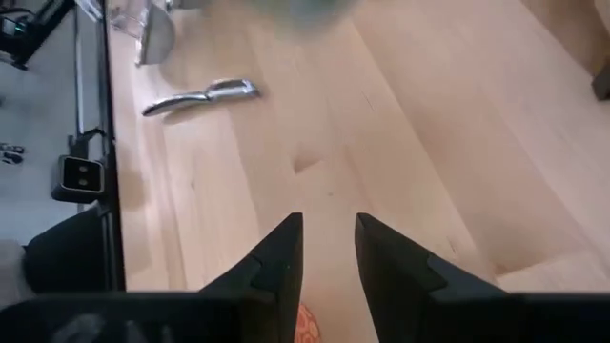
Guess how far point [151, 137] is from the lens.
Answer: 36.0 cm
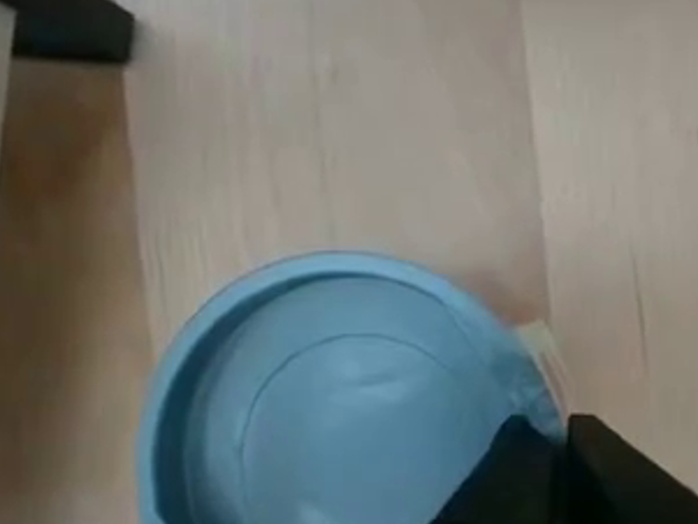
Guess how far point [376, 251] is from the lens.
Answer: 16.5 cm
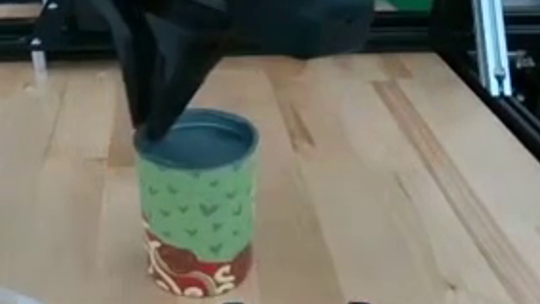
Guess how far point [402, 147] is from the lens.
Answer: 48.9 cm
